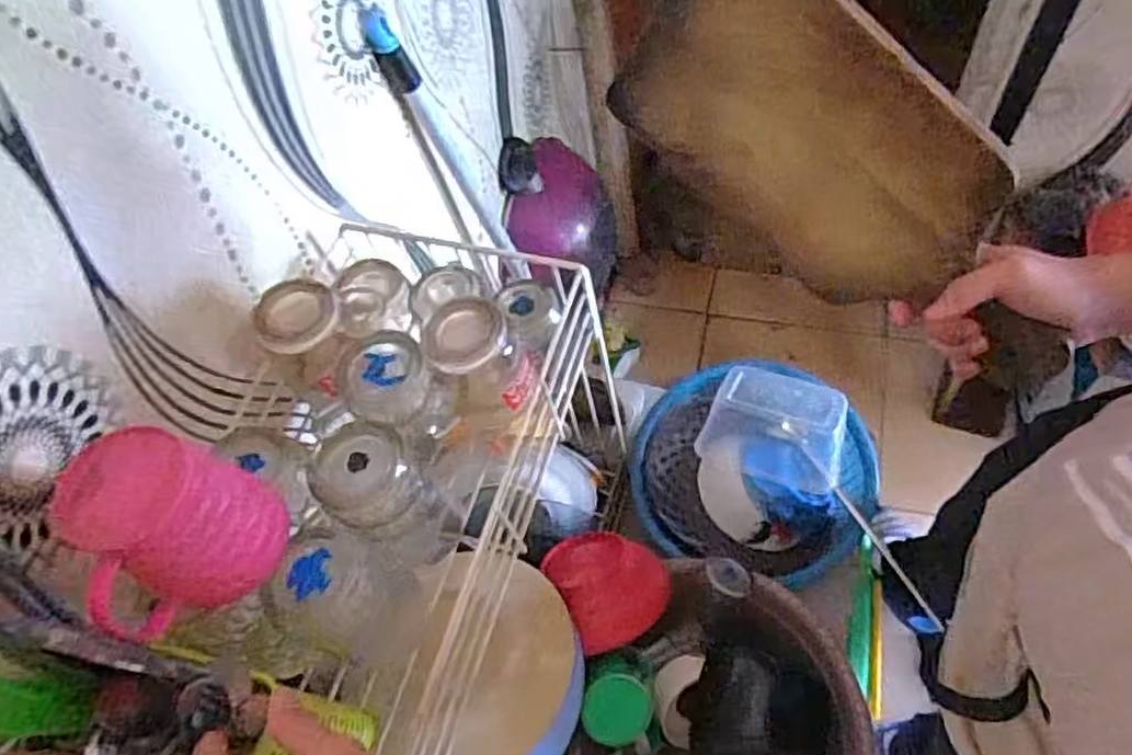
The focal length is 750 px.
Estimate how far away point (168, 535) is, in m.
0.382
